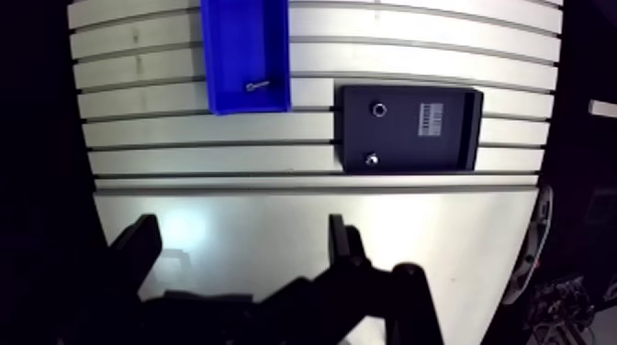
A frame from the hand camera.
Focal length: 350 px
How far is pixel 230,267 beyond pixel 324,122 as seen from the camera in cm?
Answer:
10 centimeters
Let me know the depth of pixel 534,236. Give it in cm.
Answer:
58 centimeters
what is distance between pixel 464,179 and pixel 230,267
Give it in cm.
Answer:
43 centimeters
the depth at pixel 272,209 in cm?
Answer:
55 centimeters
